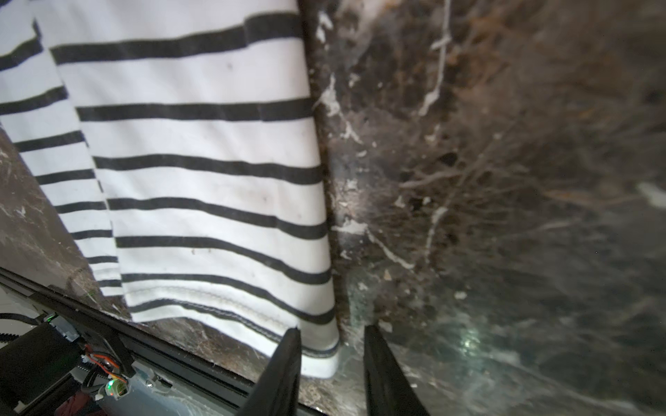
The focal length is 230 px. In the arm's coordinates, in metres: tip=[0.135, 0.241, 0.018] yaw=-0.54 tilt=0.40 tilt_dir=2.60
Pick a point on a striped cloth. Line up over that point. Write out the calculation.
Striped cloth: pixel (158, 124)
Spot straight below the gripper: (339, 327)
Offset right in the image ≈ -0.067 m
Offset up in the image ≈ 0.075 m
Image right, in the arm's axes = (cos(yaw), sin(yaw)) = (cos(-0.54), sin(-0.54)) = (0.858, -0.514)
Image up, in the arm's axes = (-sin(yaw), cos(yaw)) = (0.514, 0.858)
Move = offset right · image right + offset up · image up = -0.067 · (0.858, -0.514) + 0.075 · (0.514, 0.858) = (-0.019, 0.099) m
Target = tip + move = (0.135, 0.241) + (-0.019, 0.099) = (0.116, 0.340) m
Length of the move = √((-0.019)² + 0.099²) = 0.101 m
Already lined up (within 0.02 m)? 0.101 ≥ 0.02, so no
